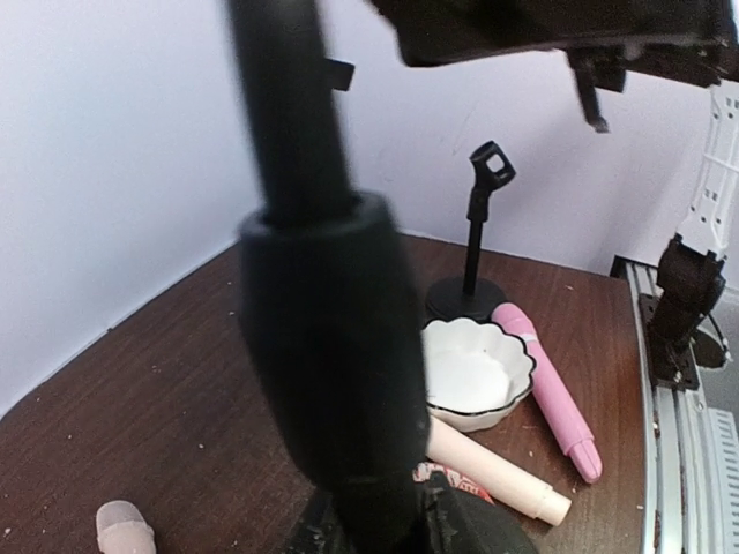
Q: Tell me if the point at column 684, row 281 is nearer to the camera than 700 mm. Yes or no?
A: Yes.
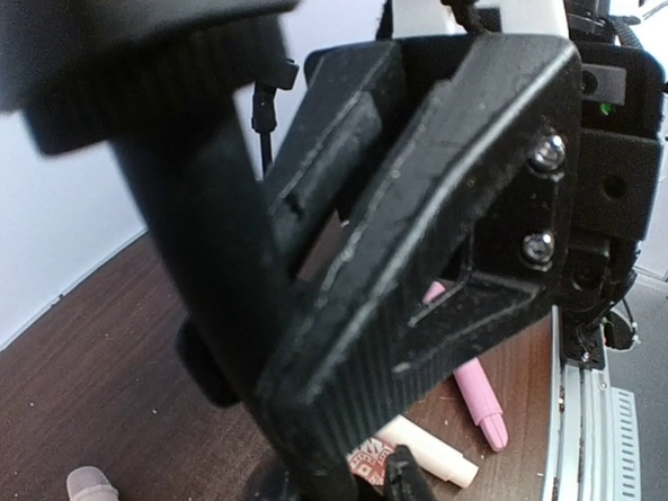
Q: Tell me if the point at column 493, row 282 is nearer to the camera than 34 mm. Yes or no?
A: No.
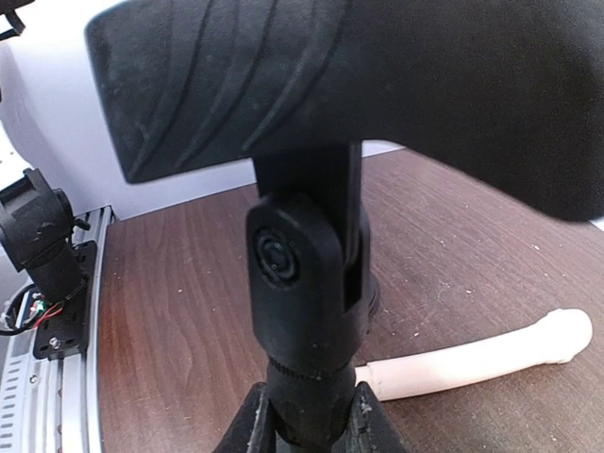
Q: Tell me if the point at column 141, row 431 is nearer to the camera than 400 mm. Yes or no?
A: Yes.
